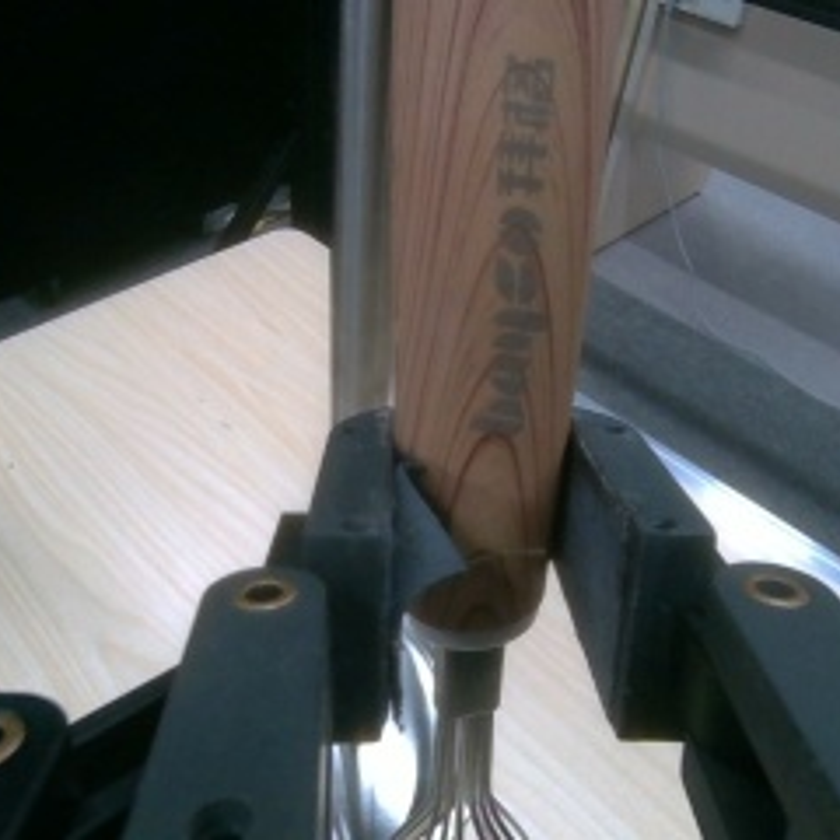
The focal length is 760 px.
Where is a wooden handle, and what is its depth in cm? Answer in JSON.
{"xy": [505, 61], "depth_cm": 7.9}
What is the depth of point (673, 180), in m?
2.070
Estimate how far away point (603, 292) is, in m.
1.863
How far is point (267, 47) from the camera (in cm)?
146.1
